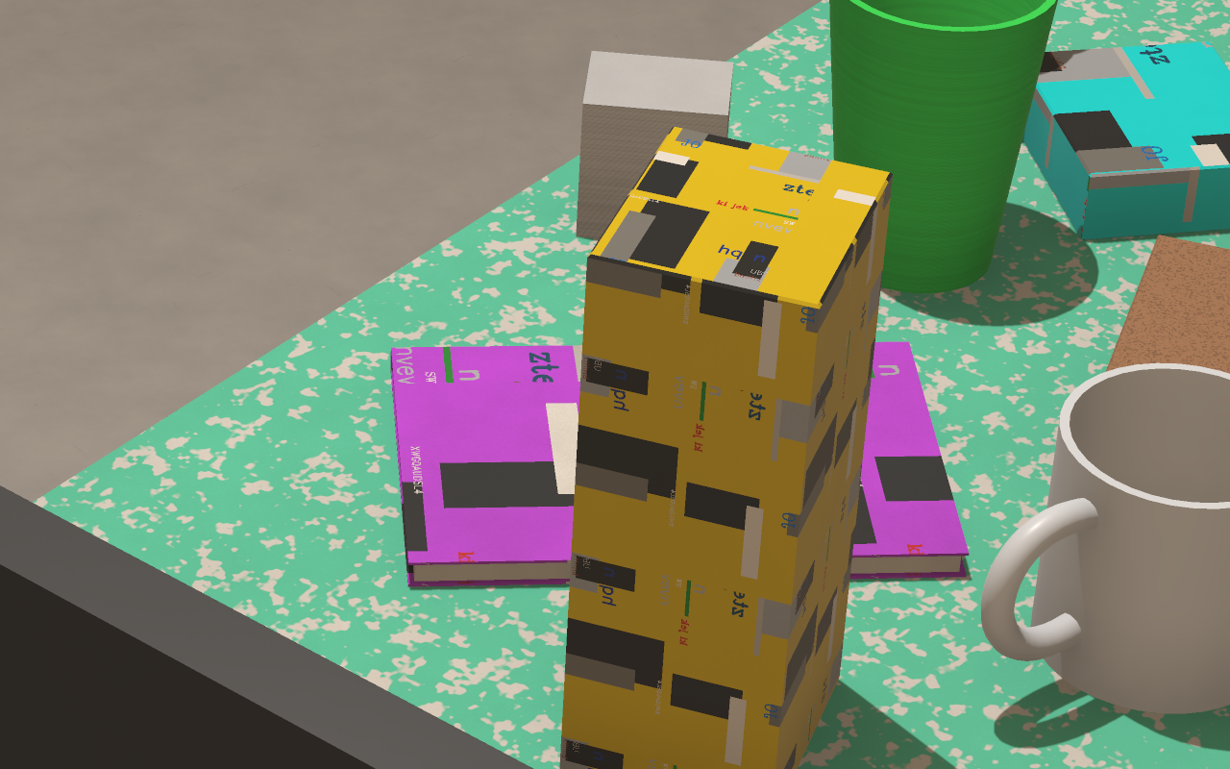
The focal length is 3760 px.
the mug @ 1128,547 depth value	1.10 m
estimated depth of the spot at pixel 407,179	3.05 m
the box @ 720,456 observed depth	1.01 m
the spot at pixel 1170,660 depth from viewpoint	1.12 m
